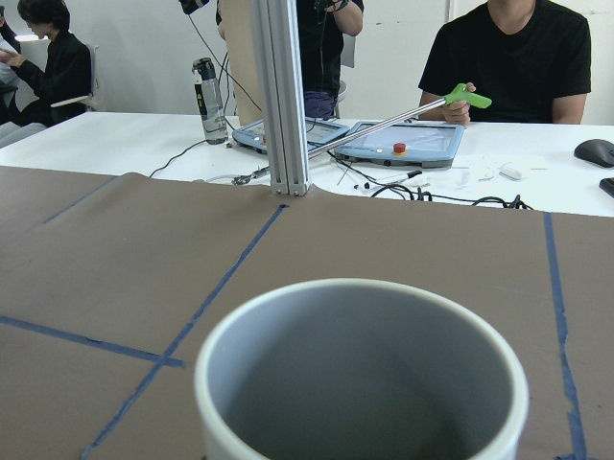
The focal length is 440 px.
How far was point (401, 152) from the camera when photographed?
1061 millimetres

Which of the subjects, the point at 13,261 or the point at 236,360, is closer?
the point at 236,360

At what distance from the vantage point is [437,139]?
112.5 centimetres

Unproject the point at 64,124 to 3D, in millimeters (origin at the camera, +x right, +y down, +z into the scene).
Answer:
(-908, -390, 1652)

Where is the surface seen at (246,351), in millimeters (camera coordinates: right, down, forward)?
(-20, 39, 140)

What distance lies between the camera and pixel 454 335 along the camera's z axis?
0.138 m

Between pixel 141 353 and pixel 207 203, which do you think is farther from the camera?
pixel 207 203

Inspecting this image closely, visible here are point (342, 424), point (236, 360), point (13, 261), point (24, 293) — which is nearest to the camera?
point (236, 360)

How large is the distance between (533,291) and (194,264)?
1.431ft

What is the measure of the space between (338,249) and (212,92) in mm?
818

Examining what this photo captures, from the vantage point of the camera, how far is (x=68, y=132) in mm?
1565

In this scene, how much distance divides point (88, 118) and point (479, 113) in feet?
4.662

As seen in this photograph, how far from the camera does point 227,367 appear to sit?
0.132m

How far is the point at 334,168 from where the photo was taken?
1.094 meters

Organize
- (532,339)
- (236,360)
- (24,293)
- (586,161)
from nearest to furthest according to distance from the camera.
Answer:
(236,360)
(532,339)
(24,293)
(586,161)

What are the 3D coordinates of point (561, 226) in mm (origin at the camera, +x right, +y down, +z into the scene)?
(356, -3, 623)

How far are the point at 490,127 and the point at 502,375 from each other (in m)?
1.251

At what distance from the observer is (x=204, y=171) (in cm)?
116.5

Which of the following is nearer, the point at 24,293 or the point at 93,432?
the point at 93,432

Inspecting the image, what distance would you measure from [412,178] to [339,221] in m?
0.382

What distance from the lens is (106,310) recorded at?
1.823 feet

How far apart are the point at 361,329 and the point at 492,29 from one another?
1473 millimetres

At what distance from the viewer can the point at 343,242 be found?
635mm
